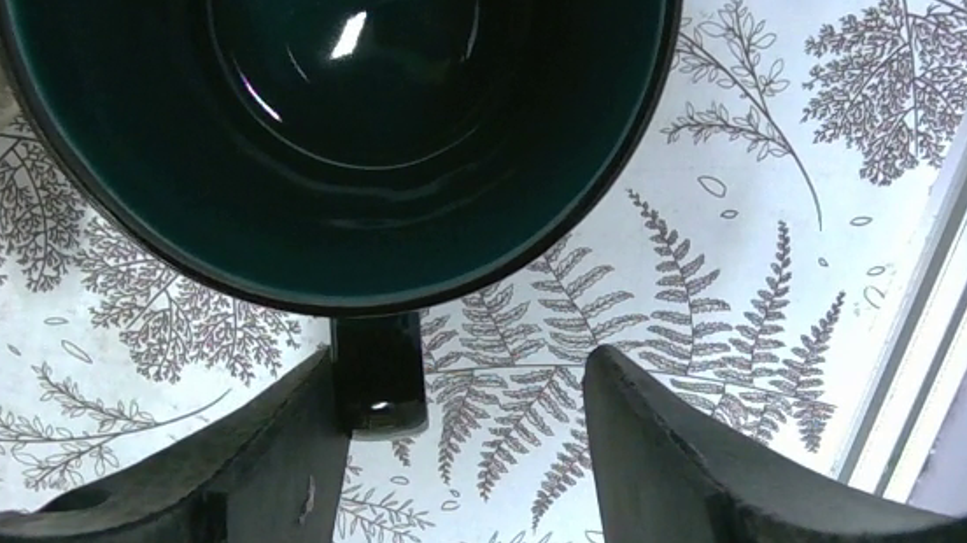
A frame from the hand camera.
Question: How far forward must the end effector still travel before its fingertips come level with the dark green cup located at x=326, y=49? [centimeters]
Answer: 6.3 cm

